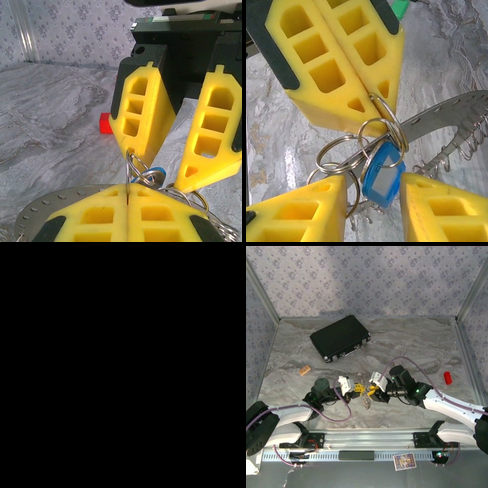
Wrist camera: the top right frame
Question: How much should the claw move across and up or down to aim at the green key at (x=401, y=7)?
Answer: Right by 4.3 cm, up by 3.9 cm

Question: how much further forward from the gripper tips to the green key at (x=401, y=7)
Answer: ~29.1 cm

